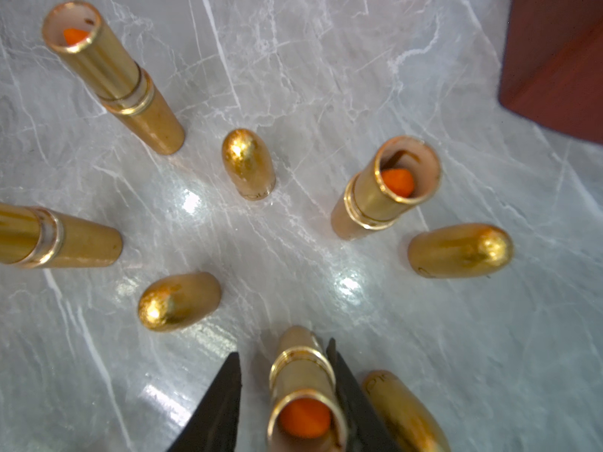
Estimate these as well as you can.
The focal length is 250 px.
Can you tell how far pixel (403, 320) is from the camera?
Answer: Roughly 11.5 cm.
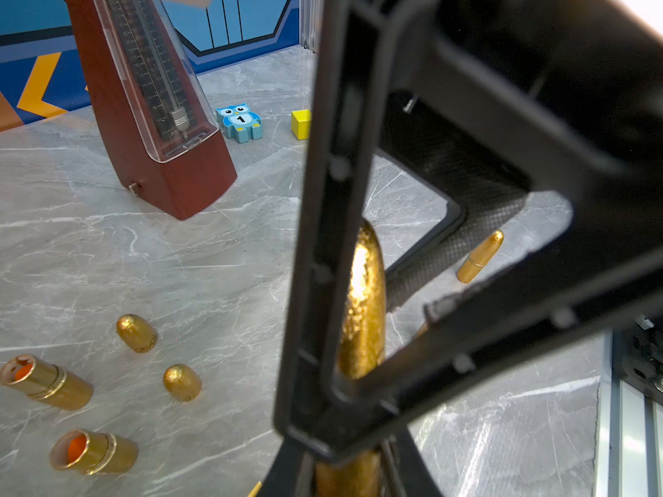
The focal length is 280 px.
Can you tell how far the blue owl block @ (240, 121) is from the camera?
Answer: Roughly 41.7 cm.
